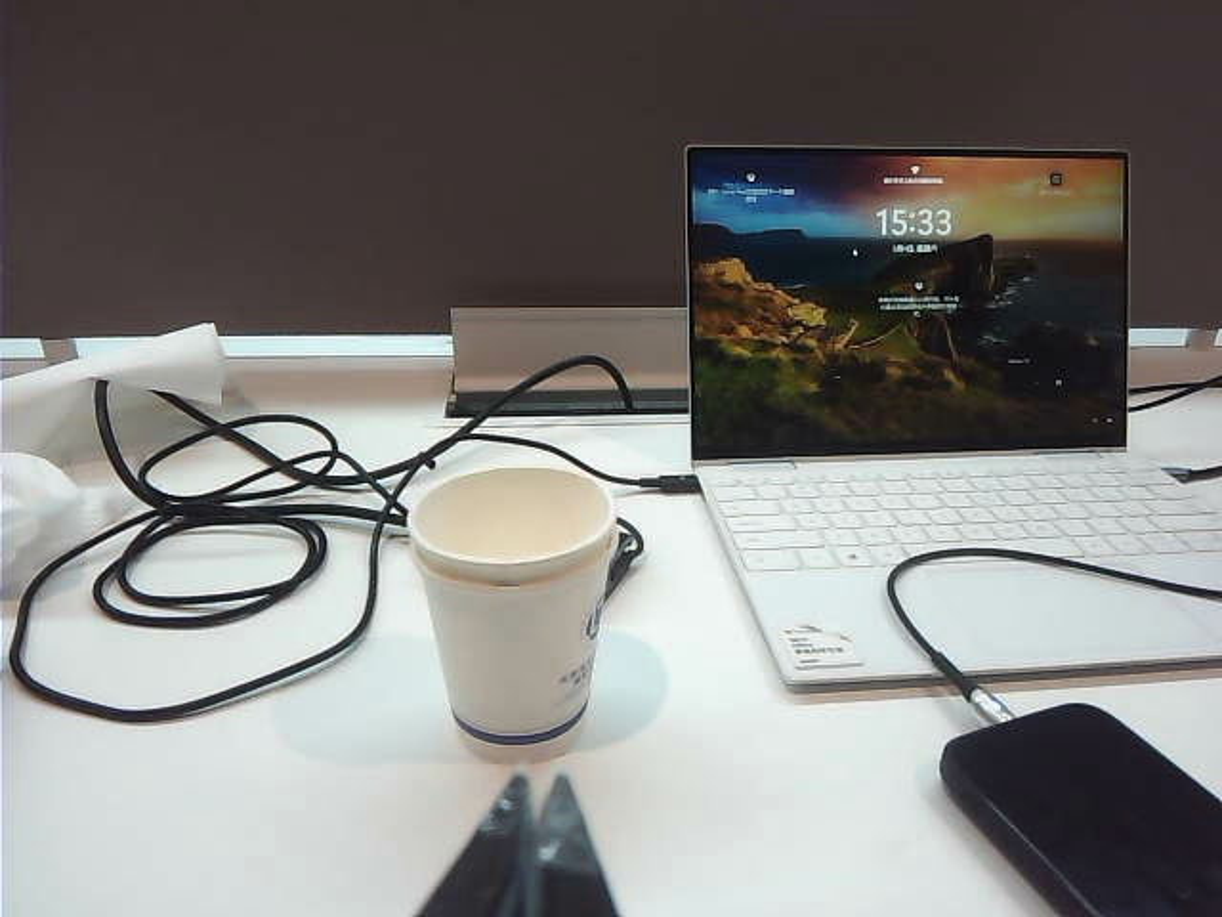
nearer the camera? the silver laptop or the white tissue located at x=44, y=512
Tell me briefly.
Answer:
Should be the white tissue.
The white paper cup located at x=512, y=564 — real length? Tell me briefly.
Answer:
Probably 10.4cm.
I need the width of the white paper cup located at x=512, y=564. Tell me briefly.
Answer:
The white paper cup located at x=512, y=564: about 5.9cm.
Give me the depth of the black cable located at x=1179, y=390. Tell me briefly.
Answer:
Roughly 70.8cm.
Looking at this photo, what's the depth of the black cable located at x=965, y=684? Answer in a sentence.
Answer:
It's 35.7cm away.
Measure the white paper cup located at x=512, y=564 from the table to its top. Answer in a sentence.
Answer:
It's 9.5cm tall.
